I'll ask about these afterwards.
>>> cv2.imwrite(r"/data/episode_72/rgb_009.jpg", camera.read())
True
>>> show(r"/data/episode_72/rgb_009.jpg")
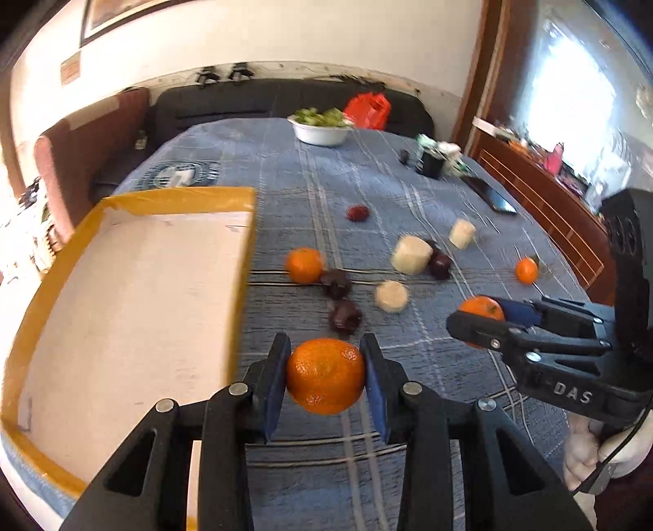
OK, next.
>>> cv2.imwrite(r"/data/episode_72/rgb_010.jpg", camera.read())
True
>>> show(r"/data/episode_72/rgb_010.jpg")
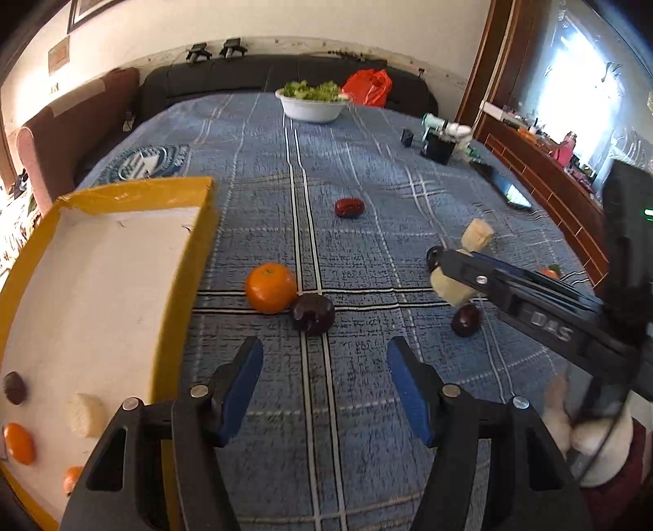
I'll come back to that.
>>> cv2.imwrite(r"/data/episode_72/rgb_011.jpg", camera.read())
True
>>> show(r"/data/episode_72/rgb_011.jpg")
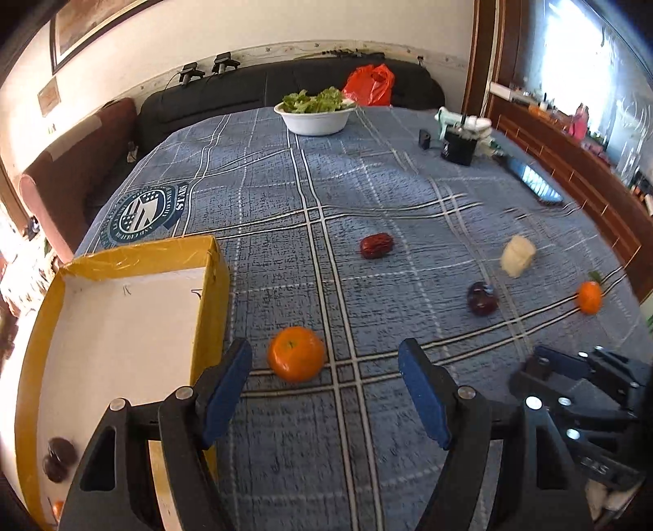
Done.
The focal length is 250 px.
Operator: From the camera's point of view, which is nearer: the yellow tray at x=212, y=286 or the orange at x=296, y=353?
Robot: orange
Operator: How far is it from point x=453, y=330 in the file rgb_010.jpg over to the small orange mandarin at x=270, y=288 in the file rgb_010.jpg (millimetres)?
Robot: 147
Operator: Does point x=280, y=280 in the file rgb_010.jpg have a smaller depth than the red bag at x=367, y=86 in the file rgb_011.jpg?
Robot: Yes.
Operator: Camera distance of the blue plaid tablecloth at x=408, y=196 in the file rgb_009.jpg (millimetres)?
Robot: 371
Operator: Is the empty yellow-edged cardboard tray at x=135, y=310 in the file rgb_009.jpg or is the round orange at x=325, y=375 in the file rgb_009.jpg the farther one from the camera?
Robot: empty yellow-edged cardboard tray
